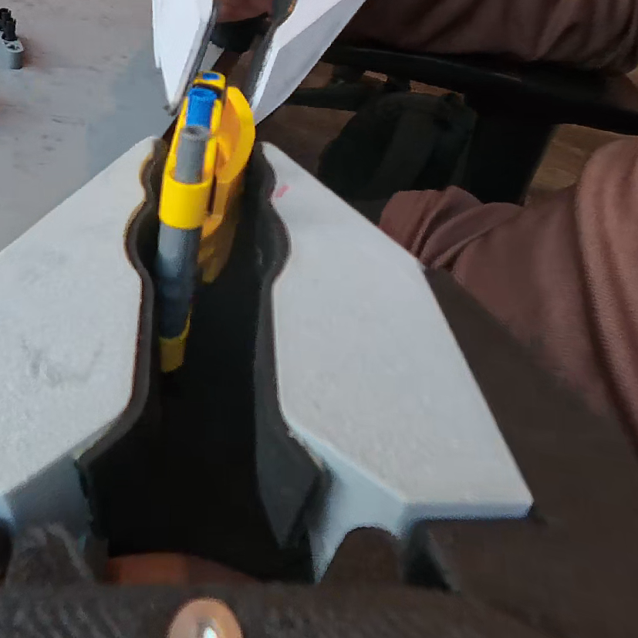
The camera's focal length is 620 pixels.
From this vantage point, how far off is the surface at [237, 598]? Somewhere near 5.7 centimetres.
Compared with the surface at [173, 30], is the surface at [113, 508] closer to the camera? yes
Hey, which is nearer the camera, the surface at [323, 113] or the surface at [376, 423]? The surface at [376, 423].
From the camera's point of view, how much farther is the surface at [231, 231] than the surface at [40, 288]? 3.8 centimetres.
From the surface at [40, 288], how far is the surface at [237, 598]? Somewhere around 5.1 centimetres.
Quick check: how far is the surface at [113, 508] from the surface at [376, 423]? The distance is about 3.2 centimetres.
